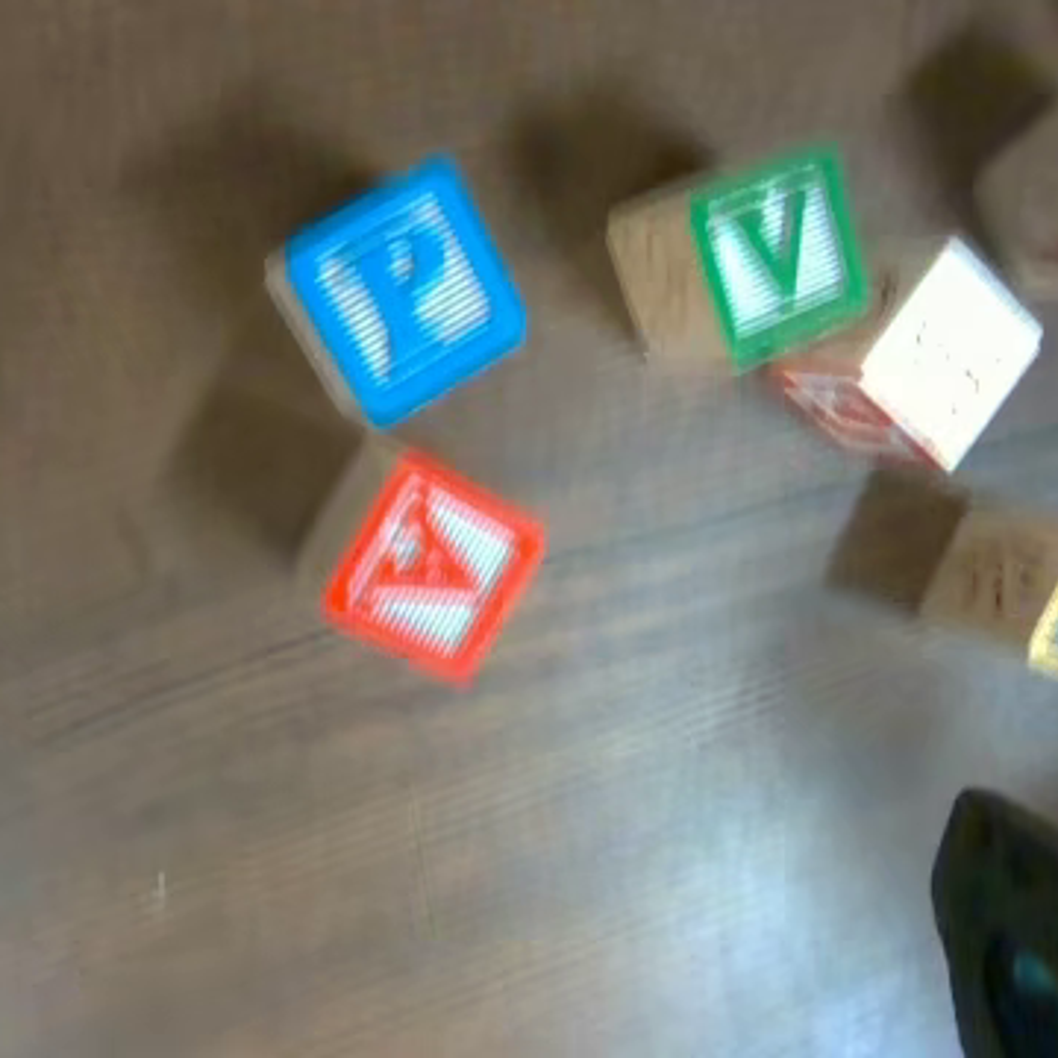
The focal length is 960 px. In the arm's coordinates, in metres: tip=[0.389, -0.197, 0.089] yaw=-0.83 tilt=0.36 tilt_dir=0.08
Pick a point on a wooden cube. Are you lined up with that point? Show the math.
Wooden cube: at (418, 562)
Spot straight below the gripper: (293, 616)
Error right in the picture ~ 0.018 m
Error up in the picture ~ 0.016 m
Picture right, in the arm's axes = (cos(yaw), sin(yaw)) = (cos(-0.83), sin(-0.83)) = (0.675, -0.738)
Picture up, in the arm's axes = (-sin(yaw), cos(yaw)) = (0.738, 0.675)
Move = error right * picture right + error up * picture up = 0.018 * (0.675, -0.738) + 0.016 * (0.738, 0.675) = (0.024, -0.002) m
Target = tip + move = (0.389, -0.197) + (0.024, -0.002) = (0.413, -0.199) m
Distance to move = sqrt(0.024**2 + (-0.002)**2) = 0.024 m
Lined up (within 0.02 m)? 0.024 >= 0.02, so no
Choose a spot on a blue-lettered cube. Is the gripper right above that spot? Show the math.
Blue-lettered cube: at (392, 283)
Spot straight below the gripper: (293, 616)
Error right in the picture ~ 0.013 m
Error up in the picture ~ 0.061 m
Picture right, in the arm's axes = (cos(yaw), sin(yaw)) = (cos(-0.83), sin(-0.83)) = (0.675, -0.738)
Picture up, in the arm's axes = (-sin(yaw), cos(yaw)) = (0.738, 0.675)
Move = error right * picture right + error up * picture up = 0.013 * (0.675, -0.738) + 0.061 * (0.738, 0.675) = (0.054, 0.032) m
Target = tip + move = (0.389, -0.197) + (0.054, 0.032) = (0.443, -0.165) m
Distance to move = sqrt(0.054**2 + 0.032**2) = 0.063 m
Lined up (within 0.02 m)? 0.063 >= 0.02, so no
